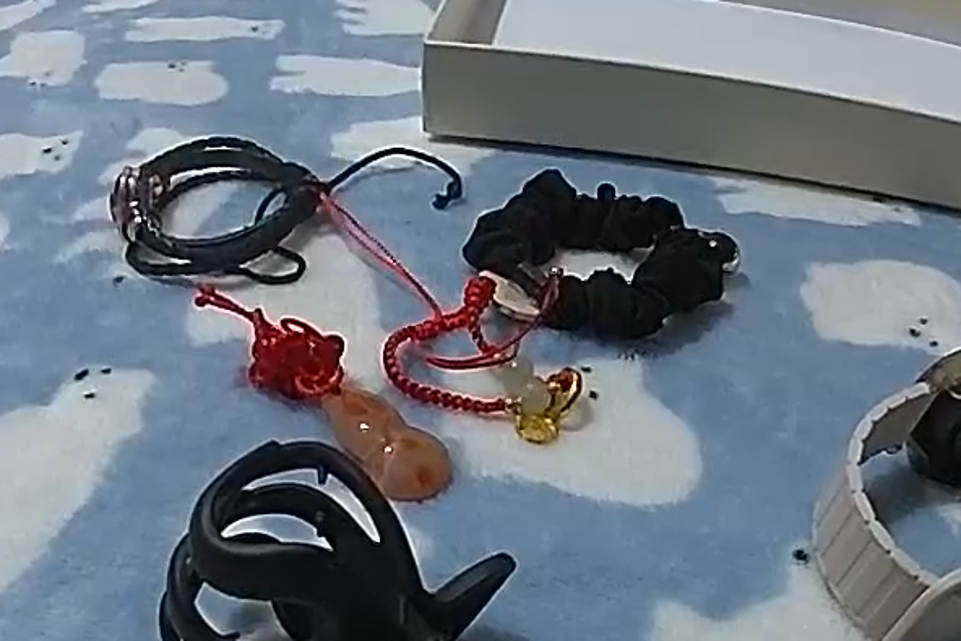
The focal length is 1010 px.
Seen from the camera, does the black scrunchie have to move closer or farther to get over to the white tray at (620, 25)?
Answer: Farther
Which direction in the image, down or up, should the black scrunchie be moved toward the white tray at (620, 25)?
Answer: Up
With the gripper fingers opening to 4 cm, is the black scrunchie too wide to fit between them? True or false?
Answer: True
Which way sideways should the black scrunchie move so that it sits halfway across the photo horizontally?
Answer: Left
